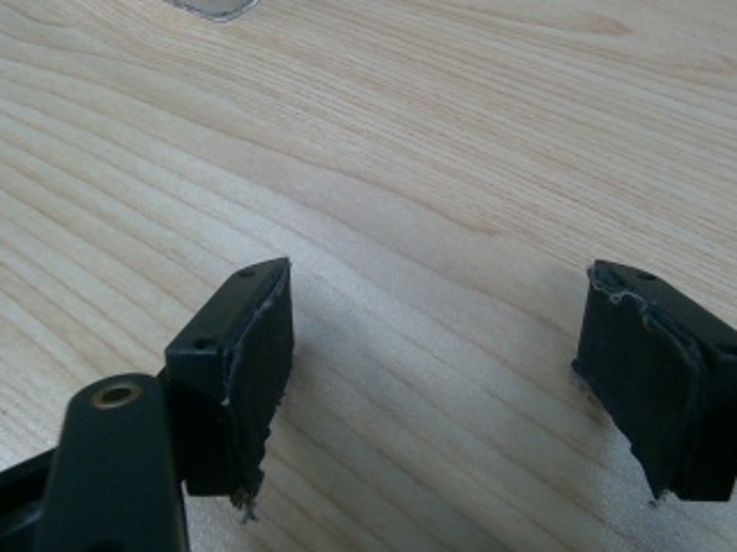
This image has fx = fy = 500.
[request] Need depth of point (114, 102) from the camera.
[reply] 14.9 centimetres
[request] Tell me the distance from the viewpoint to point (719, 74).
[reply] 14.6 centimetres
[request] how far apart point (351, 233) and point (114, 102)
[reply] 8.5 centimetres
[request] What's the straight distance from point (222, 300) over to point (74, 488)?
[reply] 3.3 centimetres
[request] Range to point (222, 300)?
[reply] 7.9 centimetres
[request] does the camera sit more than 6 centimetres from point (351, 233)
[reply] yes
